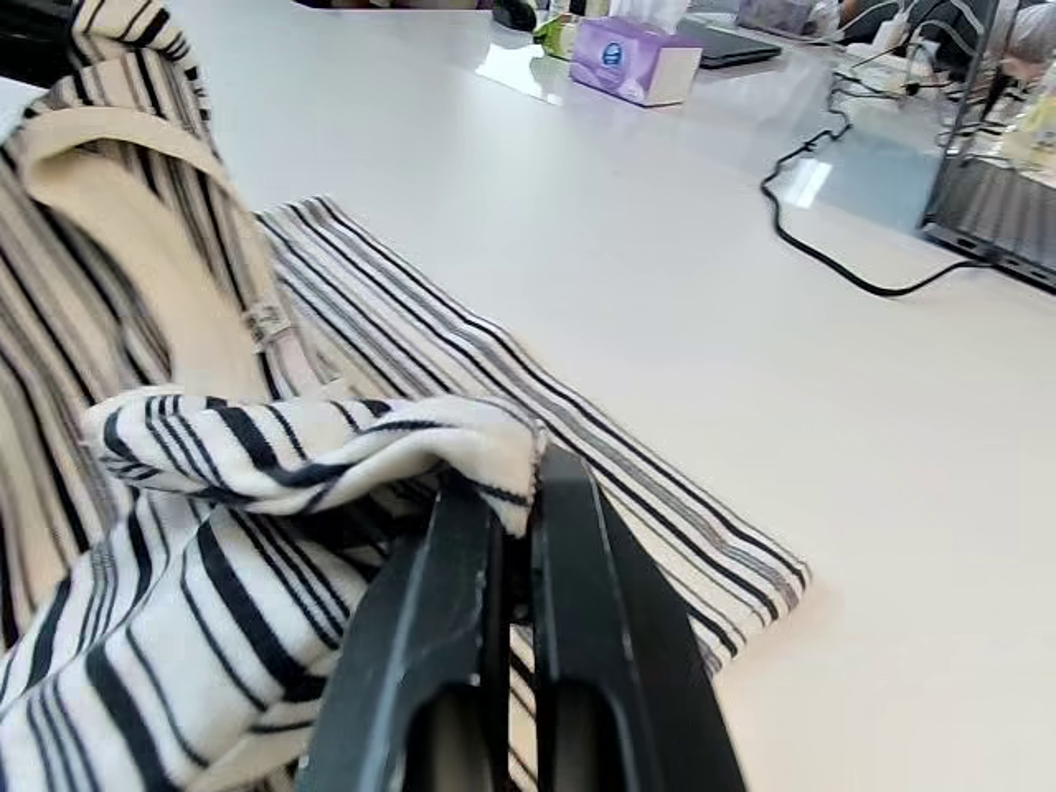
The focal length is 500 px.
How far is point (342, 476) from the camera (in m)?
0.072
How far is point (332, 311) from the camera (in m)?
0.257
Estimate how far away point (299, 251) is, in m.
0.289
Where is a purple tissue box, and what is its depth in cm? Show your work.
Location: (637, 58)
Edges: (574, 45), (691, 80)
Apparent size = √((691 - 574)² + (80 - 45)²) = 122 px
Real size ≈ 15.1 cm
Distance = focal length · real size / apparent size = 500 · 15.1 / 122 = 61.9 cm
